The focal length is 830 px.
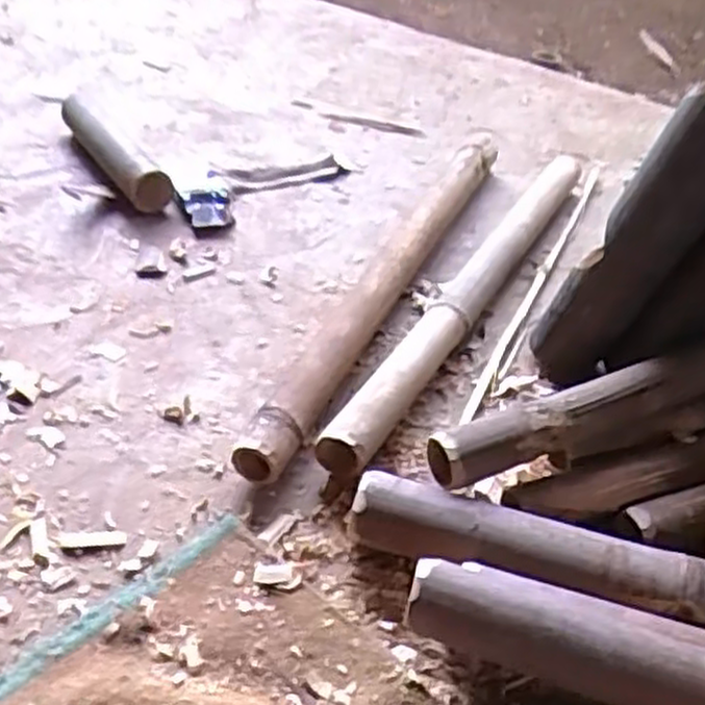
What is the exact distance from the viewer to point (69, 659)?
1.834 feet

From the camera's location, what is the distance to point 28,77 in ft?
4.011

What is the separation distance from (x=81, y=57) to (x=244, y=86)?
0.804ft

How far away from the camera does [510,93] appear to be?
1371 millimetres

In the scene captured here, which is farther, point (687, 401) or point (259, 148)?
point (259, 148)

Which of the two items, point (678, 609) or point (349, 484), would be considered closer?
point (678, 609)

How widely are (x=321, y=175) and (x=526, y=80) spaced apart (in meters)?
0.484

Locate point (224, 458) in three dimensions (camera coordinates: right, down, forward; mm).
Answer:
(-111, 92, 712)

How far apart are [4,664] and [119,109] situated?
2.793ft

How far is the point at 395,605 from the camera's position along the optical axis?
0.624 m

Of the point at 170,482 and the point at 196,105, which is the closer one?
the point at 170,482

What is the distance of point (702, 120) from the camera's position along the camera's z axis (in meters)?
0.645

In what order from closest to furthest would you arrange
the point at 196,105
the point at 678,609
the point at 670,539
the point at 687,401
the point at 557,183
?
the point at 678,609
the point at 670,539
the point at 687,401
the point at 557,183
the point at 196,105

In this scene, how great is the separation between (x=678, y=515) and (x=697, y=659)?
181mm

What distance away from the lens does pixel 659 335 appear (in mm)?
787

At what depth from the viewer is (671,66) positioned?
2.051 meters

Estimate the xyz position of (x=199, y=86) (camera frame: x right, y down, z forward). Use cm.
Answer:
(-22.0, -37.9, 121.9)

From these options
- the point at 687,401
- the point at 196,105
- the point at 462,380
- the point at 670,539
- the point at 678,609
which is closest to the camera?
the point at 678,609

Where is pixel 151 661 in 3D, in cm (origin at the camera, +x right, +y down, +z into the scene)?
(-14.1, 21.7, 56.3)

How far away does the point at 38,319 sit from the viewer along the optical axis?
2.762ft

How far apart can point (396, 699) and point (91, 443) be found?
342mm

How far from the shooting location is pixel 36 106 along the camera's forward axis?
1.137m

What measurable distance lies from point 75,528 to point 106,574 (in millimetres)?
51
